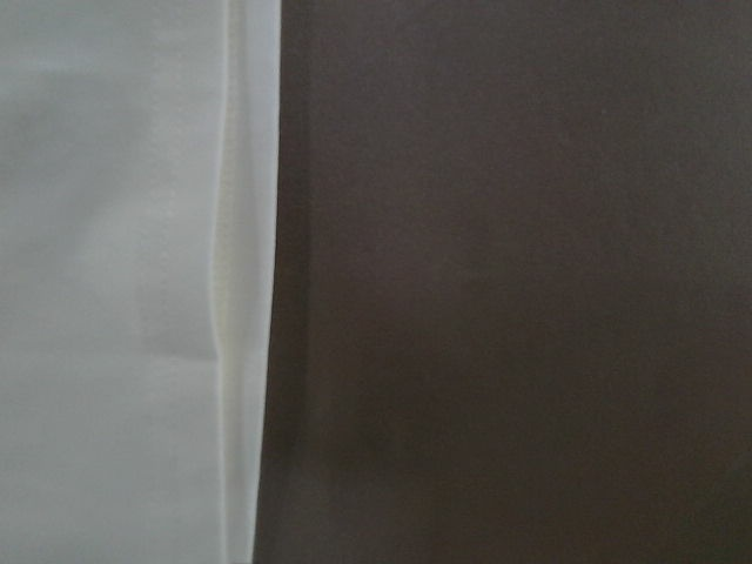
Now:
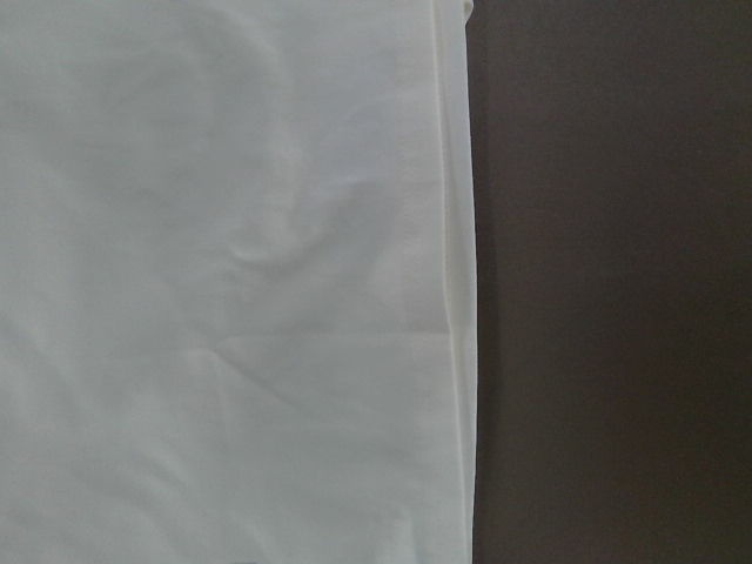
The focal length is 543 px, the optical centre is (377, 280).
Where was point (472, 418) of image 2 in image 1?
[248, 500]
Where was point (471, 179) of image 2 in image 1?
[277, 99]
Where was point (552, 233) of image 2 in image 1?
[400, 205]
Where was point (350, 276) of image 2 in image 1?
[35, 248]
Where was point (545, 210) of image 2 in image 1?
[392, 168]
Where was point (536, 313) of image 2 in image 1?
[364, 329]
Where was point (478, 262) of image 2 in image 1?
[279, 241]
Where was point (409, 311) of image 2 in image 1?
[148, 318]
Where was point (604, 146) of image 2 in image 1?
[486, 79]
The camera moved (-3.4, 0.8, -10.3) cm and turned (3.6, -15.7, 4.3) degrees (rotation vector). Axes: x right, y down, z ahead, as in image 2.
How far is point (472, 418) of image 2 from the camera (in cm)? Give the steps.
Same point in image 1: (248, 500)
Lens distortion: small
With the camera's turn undone = (248, 500) rotated by (-3.6, 15.7, -4.3) degrees = (416, 539)
Disparity in y = 539 - 418 = 121 px
Pixels from centre = 539 - 280 = 259 px
Depth = (focal length · move down - pixels from centre · move ahead) / disparity = (543 · 0.8 - 259 · (-10.3)) / 121 = (434.4 - (-2667.7)) / 121 = 3102.1 / 121 = 25.6 cm
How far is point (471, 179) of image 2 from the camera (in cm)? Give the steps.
Same point in image 1: (277, 99)
Lens distortion: small
With the camera's turn undone = (277, 99) rotated by (-3.6, 15.7, -4.3) degrees = (416, 141)
Disparity in x = 416 - 471 = -55 px
Pixels from centre = 416 - 377 = 39 px
Depth = (focal length · move right - pixels from centre · move ahead) / disparity = (543 · (-3.4) - 39 · (-10.3)) / (-55) = (-1846.2 - (-401.7)) / (-55) = -1444.5 / (-55) = 26.3 cm
